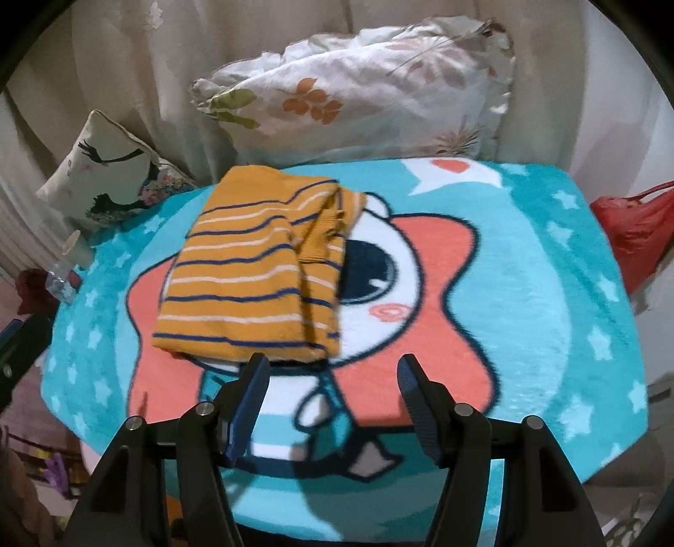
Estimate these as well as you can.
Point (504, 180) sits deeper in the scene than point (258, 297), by ten centimetres.
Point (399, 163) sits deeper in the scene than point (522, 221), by nine centimetres.
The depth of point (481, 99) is twenty-six centimetres.
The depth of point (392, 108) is thirty centimetres.
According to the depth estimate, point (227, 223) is twenty-eight centimetres from the camera.
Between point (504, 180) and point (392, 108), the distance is twenty-one centimetres.
